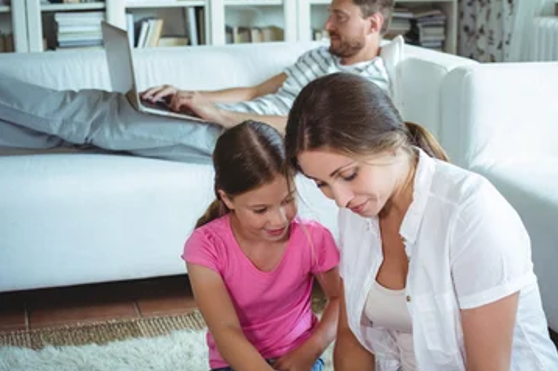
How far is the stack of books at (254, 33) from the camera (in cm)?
469.9
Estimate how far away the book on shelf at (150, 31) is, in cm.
460.2
